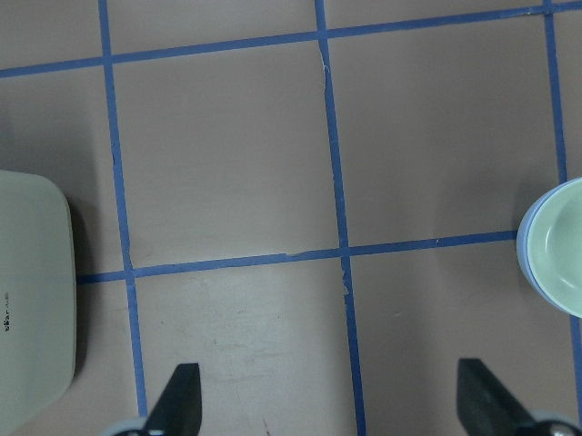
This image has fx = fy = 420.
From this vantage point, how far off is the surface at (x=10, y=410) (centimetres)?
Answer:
about 36 cm
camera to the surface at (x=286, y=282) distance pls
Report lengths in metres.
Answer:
about 0.47 m
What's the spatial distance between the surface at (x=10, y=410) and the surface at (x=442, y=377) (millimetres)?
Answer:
about 418 mm
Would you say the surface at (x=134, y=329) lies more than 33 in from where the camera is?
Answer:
nope
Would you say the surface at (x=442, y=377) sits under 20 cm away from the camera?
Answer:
nope
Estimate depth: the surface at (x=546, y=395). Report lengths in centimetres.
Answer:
about 46 cm
